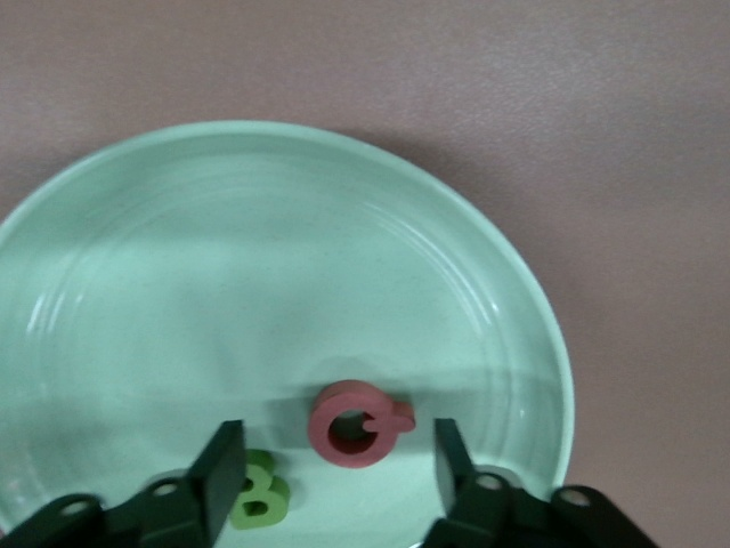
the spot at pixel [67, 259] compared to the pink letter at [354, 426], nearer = spot at pixel [67, 259]
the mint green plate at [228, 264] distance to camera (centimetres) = 14.8
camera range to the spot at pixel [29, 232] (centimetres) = 12.6
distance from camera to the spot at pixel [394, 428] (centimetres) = 15.7
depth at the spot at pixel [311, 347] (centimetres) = 15.6
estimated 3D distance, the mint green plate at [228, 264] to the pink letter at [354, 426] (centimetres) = 7.4
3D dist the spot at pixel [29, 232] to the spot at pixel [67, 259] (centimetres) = 1.6
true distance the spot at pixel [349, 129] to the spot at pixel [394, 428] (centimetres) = 10.3
